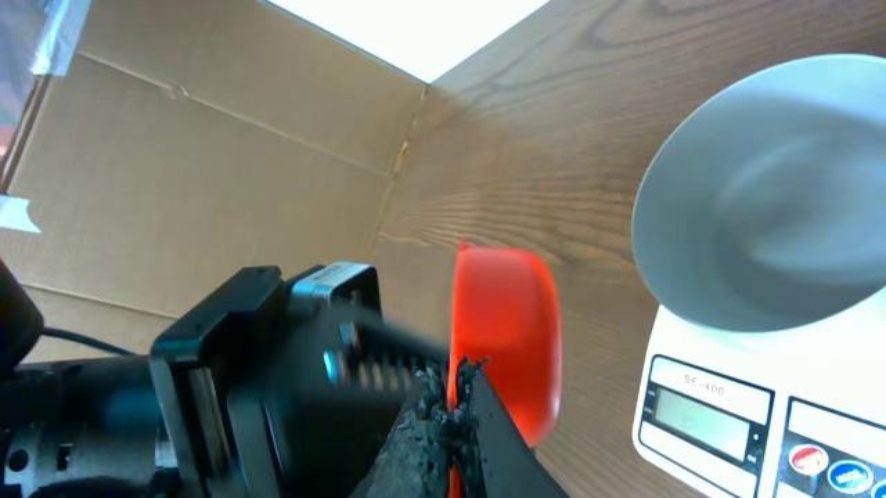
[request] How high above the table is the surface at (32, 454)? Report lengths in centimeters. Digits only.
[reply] 29.1
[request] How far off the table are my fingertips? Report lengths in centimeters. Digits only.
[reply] 21.3
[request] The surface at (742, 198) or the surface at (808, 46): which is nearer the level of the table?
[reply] surface at (808, 46)
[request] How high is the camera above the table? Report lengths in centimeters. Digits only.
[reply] 26.2
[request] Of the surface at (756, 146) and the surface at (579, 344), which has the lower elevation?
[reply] surface at (579, 344)
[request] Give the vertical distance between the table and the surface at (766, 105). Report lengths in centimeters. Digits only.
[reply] 7.0
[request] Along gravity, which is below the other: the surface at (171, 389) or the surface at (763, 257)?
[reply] surface at (763, 257)
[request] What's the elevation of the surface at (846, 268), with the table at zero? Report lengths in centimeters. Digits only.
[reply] 3.8
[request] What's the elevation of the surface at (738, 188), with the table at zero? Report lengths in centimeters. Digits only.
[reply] 4.2
